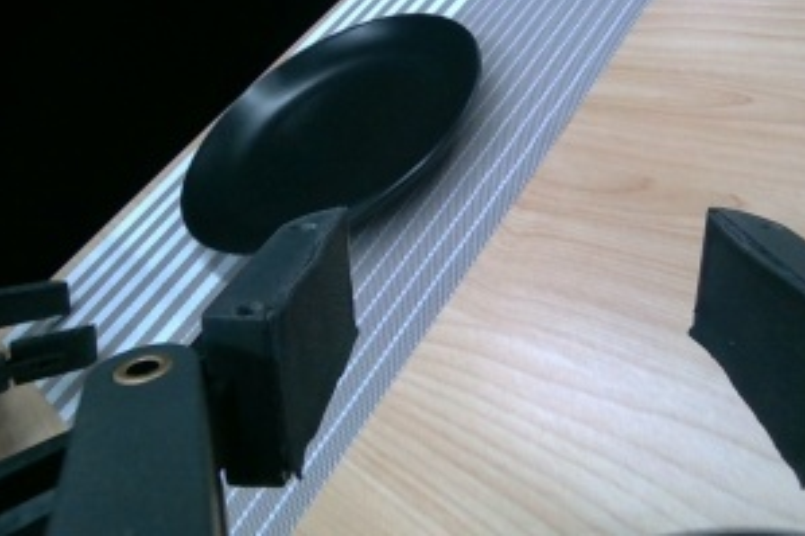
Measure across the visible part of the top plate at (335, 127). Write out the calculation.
Actual size ≈ 20.8 cm
Opposite edges: (194, 236), (467, 31)
Size in the image = √((467 - 194)² + (236 - 31)²) = 341 px
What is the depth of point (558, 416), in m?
0.217
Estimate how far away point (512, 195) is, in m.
0.300
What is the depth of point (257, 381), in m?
0.068
